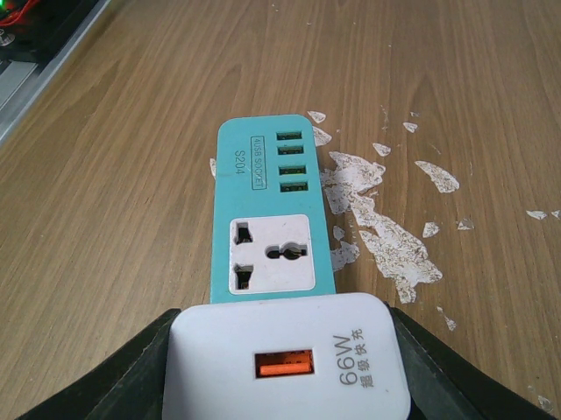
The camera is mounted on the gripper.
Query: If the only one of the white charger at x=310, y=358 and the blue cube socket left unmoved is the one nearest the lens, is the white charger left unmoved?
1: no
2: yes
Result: 2
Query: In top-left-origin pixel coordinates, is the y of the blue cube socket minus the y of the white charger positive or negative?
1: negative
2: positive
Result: 1
